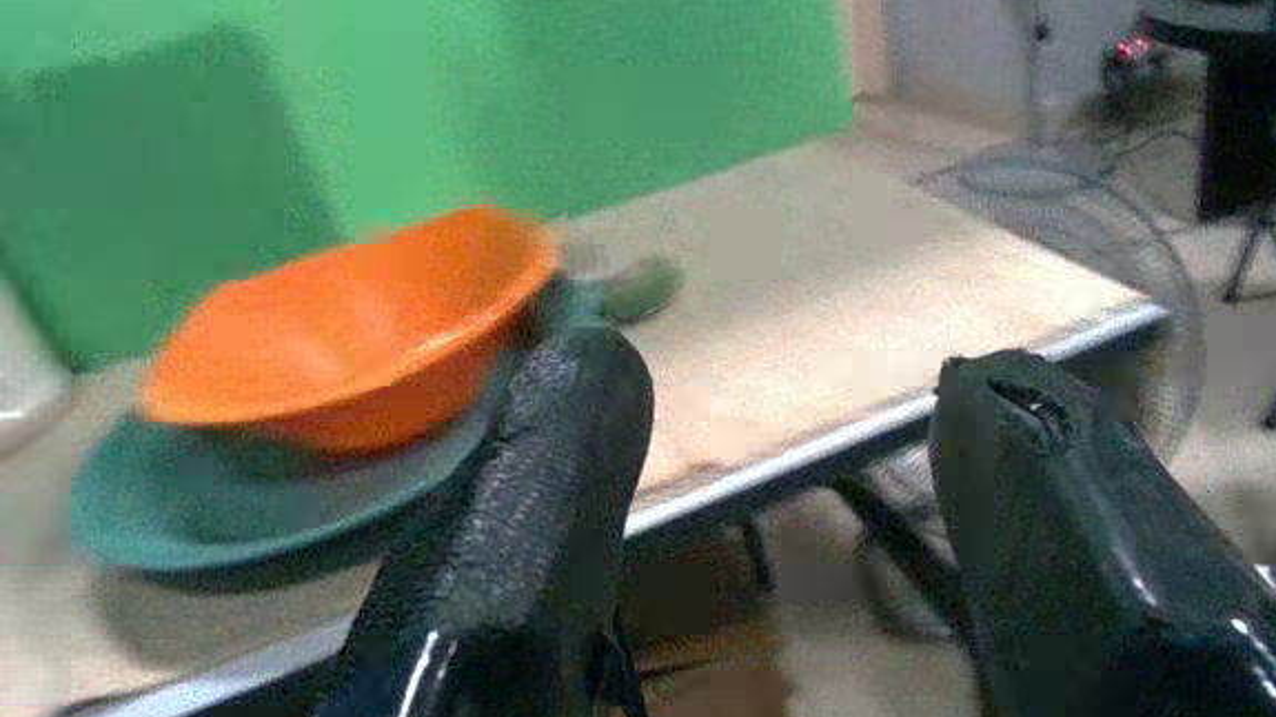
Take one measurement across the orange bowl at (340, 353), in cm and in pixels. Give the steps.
Actual span ≈ 16.3 cm
Edges: (147, 412), (533, 296)
Span in pixels = √((533 − 147)² + (412 − 296)²) = 403 px
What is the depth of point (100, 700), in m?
0.311
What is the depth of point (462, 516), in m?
0.066
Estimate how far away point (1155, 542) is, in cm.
6.4
